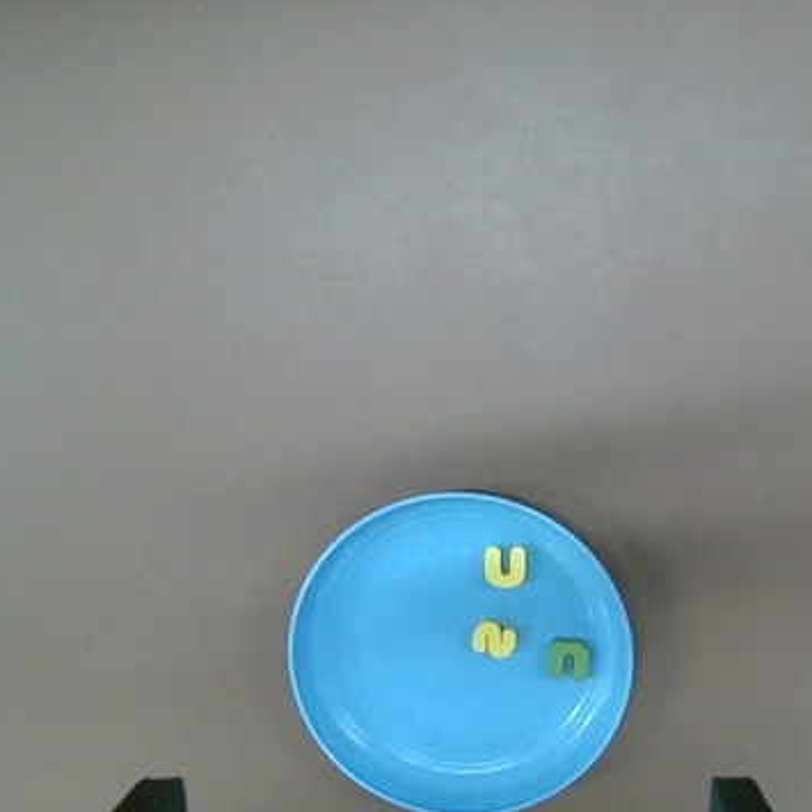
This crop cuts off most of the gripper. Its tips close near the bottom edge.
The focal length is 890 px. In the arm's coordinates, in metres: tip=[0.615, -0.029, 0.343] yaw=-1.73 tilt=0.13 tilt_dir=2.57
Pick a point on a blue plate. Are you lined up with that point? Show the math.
Blue plate: pixel (463, 685)
Spot straight below the gripper: (521, 444)
Offset right in the image: about -0.037 m
Offset up in the image: about -0.145 m
Image right, in the arm's axes = (cos(yaw), sin(yaw)) = (cos(-1.73), sin(-1.73)) = (-0.159, -0.987)
Image up, in the arm's axes = (-sin(yaw), cos(yaw)) = (0.987, -0.159)
Move = offset right * image right + offset up * image up = -0.037 * (-0.159, -0.987) + (-0.145) * (0.987, -0.159) = (-0.137, 0.060) m
Target = tip + move = (0.615, -0.029) + (-0.137, 0.060) = (0.478, 0.031) m
Length of the move = sqrt((-0.137)^2 + 0.060^2) = 0.150 m
Lined up (within 0.02 m)? 0.150 >= 0.02, so no
